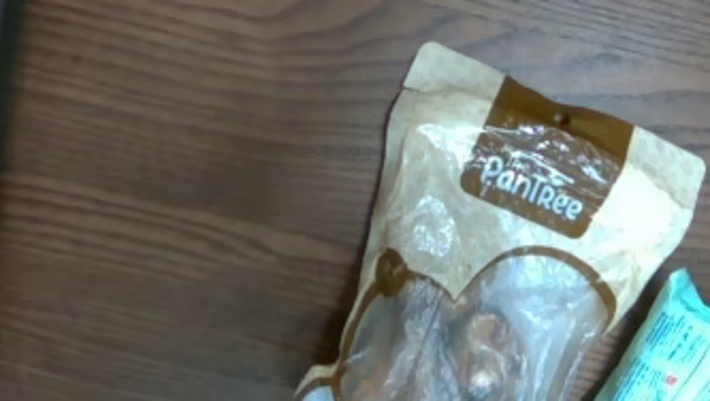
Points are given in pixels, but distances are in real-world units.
1. For the log: distance between the spot at pixel [84, 50] and the spot at pixel [43, 47]? Roughly is fine.
2 cm
2. For the log: distance between the spot at pixel [205, 54] and the spot at pixel [683, 186]? Roughly is fine.
24 cm
3. For the log: distance between the spot at pixel [512, 387] and the spot at pixel [672, 199]? Roughly is fine.
12 cm
4. What is the depth value of the spot at pixel [512, 387]? Roughly is fine.
32 cm
5. Give the depth of the spot at pixel [205, 54] relative to the camera. Roughly is fine.
35 cm
6. Please tell me the depth of the spot at pixel [43, 47] as seen from the camera. Roughly is fine.
35 cm
